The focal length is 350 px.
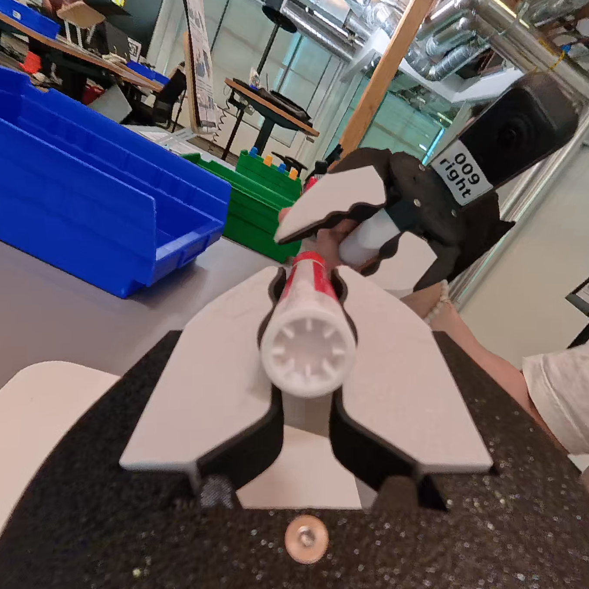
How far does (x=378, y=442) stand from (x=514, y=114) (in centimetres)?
21.1

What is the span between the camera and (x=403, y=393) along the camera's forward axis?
75 mm

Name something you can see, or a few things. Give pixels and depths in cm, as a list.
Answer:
- blue bin (50, 199): 28.7 cm

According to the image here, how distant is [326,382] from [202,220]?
447 mm

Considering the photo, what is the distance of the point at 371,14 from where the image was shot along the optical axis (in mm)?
4405

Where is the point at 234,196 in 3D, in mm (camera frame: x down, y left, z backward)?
(-191, 115, -695)

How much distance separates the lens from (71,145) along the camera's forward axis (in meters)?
0.464

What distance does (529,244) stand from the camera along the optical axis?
3.290 meters

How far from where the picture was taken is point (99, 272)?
0.312 meters

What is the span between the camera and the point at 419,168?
9.68 inches

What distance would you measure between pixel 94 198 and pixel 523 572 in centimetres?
32.0

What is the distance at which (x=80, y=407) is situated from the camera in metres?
0.210

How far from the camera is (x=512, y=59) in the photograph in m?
3.030

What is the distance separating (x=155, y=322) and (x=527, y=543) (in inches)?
12.08

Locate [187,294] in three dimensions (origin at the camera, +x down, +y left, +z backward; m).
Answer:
(0.000, 0.114, -0.381)
